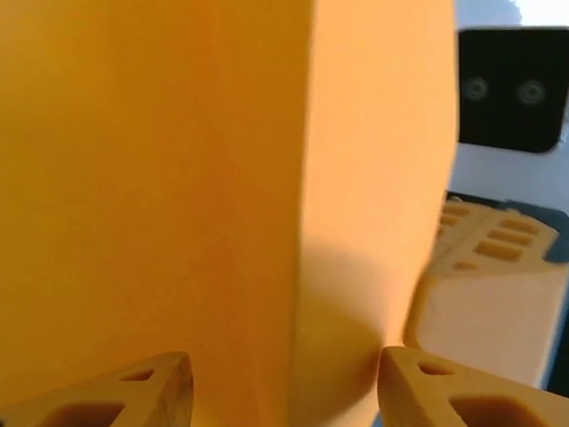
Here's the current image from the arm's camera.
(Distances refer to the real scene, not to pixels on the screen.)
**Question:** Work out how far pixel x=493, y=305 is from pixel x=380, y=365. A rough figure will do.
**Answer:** About 1 inch.

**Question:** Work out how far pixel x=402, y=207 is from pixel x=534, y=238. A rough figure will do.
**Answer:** About 2 inches.

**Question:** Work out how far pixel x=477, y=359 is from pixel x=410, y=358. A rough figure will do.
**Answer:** About 1 inch.

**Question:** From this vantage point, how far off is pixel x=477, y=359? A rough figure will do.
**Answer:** About 4 inches.

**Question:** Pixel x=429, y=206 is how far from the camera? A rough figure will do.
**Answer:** About 4 inches.

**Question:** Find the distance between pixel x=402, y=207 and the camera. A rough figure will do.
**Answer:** About 4 inches.

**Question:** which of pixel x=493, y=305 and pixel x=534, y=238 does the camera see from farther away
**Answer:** Pixel x=534, y=238.

